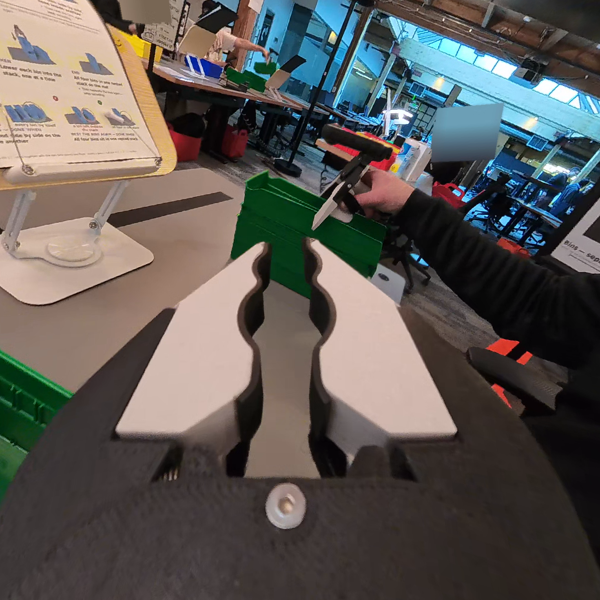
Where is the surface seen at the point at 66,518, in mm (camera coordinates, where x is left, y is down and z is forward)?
(37, 33, 52)

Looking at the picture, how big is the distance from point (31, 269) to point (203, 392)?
539mm

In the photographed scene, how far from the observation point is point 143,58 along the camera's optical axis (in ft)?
6.914

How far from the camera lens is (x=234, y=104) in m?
2.835

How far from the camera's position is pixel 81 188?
682 millimetres

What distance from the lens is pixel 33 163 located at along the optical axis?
0.341 m

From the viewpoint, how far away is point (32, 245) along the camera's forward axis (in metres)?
0.489

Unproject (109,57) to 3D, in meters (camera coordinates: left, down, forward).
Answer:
(0.292, -0.370, 0.459)

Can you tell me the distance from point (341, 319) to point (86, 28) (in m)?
0.617

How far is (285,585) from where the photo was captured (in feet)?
0.146

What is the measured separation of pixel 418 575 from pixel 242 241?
643 mm

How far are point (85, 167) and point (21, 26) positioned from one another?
0.586 feet

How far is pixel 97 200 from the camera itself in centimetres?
67.0

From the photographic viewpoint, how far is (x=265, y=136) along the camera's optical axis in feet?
14.188

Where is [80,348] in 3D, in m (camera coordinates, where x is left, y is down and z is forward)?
(0.277, 0.057, 0.404)

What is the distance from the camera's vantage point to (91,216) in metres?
0.617

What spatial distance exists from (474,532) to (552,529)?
1.4 cm
